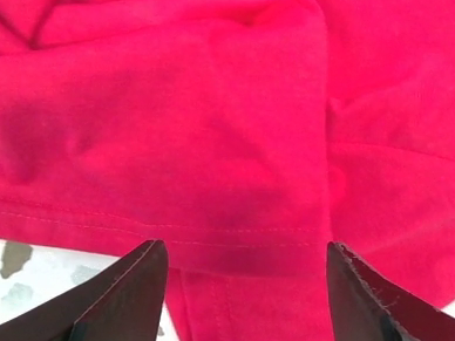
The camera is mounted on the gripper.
**Guess how far the red cloth located at (240,77) is from the lens. Answer in millimeters.**
186

